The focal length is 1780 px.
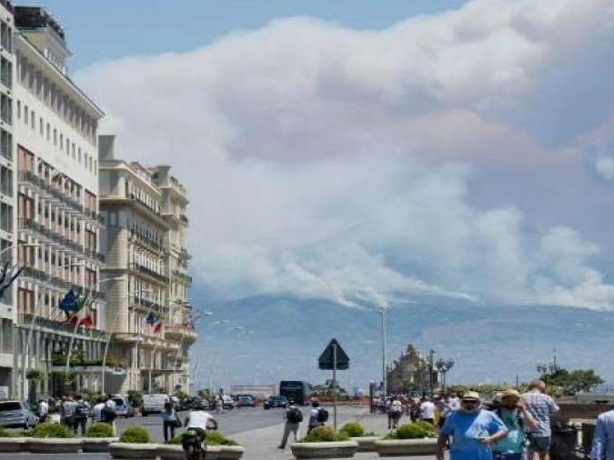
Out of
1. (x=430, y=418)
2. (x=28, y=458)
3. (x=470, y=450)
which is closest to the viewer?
(x=470, y=450)

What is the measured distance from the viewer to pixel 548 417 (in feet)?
95.2

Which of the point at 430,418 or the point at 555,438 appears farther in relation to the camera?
the point at 430,418

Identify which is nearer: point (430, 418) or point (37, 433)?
point (37, 433)

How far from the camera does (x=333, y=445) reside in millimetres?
46481

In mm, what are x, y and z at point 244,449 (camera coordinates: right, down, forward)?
(-1816, 6363, 51789)

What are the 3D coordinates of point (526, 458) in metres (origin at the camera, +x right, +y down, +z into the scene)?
(3.36, 3.50, 27.19)

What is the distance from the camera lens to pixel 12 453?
163ft

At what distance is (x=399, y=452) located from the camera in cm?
4652

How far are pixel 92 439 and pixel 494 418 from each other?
90.2ft

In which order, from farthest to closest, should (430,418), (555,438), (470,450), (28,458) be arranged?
(430,418) → (28,458) → (555,438) → (470,450)

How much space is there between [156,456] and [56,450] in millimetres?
6120

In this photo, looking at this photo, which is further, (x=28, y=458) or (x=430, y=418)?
(x=430, y=418)

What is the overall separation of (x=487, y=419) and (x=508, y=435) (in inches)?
59.0

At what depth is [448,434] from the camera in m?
24.2

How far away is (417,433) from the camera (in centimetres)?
4731

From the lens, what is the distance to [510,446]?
25.5m

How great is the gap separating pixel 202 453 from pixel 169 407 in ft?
45.2

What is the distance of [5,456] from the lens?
1864 inches

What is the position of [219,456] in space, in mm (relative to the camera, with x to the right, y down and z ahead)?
(-2209, 5747, 45304)

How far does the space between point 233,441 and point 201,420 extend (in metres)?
5.61

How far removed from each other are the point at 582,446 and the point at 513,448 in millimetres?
10916

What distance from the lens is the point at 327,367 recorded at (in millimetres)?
48127
